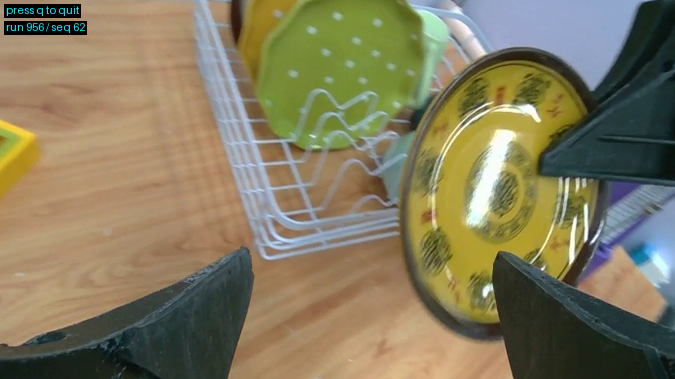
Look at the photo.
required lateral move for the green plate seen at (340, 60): left
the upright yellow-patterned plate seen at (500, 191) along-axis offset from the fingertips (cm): 6.7
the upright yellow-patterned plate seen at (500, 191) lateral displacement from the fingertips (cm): right: 6.7
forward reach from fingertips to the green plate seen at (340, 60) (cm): 31.9
